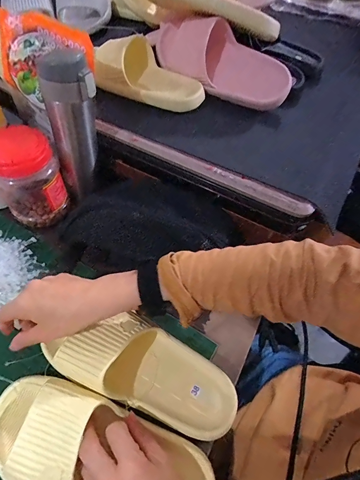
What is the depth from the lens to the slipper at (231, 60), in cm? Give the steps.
Edge pixels: (162, 25), (287, 96)
Actual span across the view ≈ 24.8 cm
Span in pixels = √((287 - 162)² + (96 - 25)²) = 144 px
Focal length ≈ 290 px
Depth = focal length × actual span / span in pixels = 290 × 24.8 / 144 = 49.9 cm
